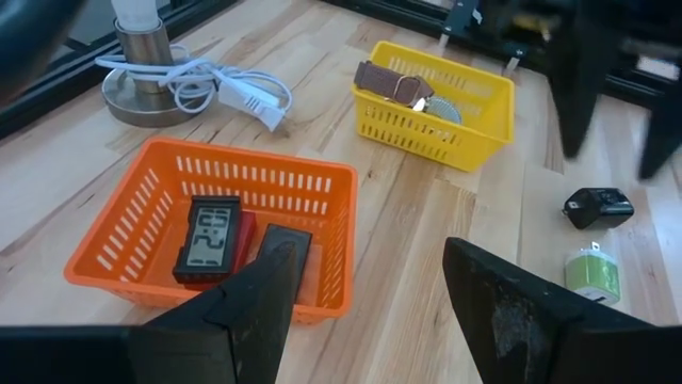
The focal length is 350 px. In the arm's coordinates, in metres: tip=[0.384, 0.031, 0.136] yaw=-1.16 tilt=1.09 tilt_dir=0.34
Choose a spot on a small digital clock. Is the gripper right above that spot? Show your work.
Small digital clock: at (209, 237)
Going straight down, the gripper lands at: (328, 381)
Error right in the image ≈ -0.088 m
Error up in the image ≈ 0.075 m
Image right, in the arm's axes = (cos(yaw), sin(yaw)) = (cos(-1.16), sin(-1.16)) = (0.399, -0.917)
Image up, in the arm's axes = (-sin(yaw), cos(yaw)) = (0.917, 0.399)
Move = error right * image right + error up * image up = -0.088 * (0.399, -0.917) + 0.075 * (0.917, 0.399) = (0.034, 0.111) m
Target = tip + move = (0.384, 0.031) + (0.034, 0.111) = (0.418, 0.142) m
Distance to move = sqrt(0.034^2 + 0.111^2) = 0.116 m
Lined up (within 0.02 m)? 0.116 >= 0.02, so no
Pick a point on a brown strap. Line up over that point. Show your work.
Brown strap: at (391, 79)
Going straight down, the gripper lands at: (328, 381)
Error right in the image ≈ 0.040 m
Error up in the image ≈ 0.230 m
Image right, in the arm's axes = (cos(yaw), sin(yaw)) = (cos(-1.16), sin(-1.16)) = (0.399, -0.917)
Image up, in the arm's axes = (-sin(yaw), cos(yaw)) = (0.917, 0.399)
Move = error right * image right + error up * image up = 0.040 * (0.399, -0.917) + 0.230 * (0.917, 0.399) = (0.227, 0.055) m
Target = tip + move = (0.384, 0.031) + (0.227, 0.055) = (0.611, 0.086) m
Distance to move = sqrt(0.227^2 + 0.055^2) = 0.234 m
Lined up already (within 0.02 m)? 0.234 >= 0.02, so no
